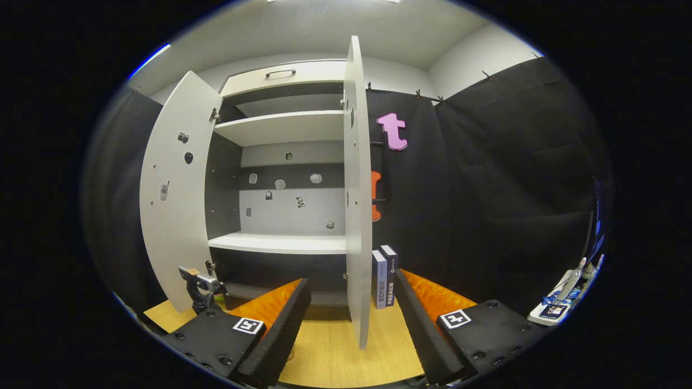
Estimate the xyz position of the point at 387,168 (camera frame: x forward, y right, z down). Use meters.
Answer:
(0.983, 0.236, -0.167)

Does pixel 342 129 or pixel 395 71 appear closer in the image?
pixel 342 129

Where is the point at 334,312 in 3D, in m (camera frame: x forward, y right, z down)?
(0.603, -0.049, 0.561)

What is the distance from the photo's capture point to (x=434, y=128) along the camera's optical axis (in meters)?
1.014

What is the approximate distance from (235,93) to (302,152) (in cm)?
44.3

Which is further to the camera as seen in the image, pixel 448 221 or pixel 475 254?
pixel 448 221

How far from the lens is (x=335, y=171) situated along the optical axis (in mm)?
784

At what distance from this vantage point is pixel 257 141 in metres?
0.702

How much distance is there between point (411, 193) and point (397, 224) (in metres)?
0.215

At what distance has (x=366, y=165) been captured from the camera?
24.8 centimetres

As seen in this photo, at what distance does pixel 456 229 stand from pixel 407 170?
50.9cm

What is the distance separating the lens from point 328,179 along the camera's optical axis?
782mm

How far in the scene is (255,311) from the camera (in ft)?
0.257

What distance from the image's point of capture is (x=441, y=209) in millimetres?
971

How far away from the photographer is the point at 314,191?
0.778 metres

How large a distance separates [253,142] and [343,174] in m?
0.450

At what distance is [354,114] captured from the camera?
27.4 cm

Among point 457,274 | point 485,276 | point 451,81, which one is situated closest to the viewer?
point 485,276

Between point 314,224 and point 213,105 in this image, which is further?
point 314,224

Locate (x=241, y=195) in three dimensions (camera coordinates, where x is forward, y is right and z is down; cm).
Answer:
(75.8, -50.2, 0.0)

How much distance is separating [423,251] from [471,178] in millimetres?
571

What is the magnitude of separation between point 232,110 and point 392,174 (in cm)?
90.3

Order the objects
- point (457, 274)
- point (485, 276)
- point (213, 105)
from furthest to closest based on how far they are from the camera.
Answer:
point (457, 274) > point (485, 276) > point (213, 105)
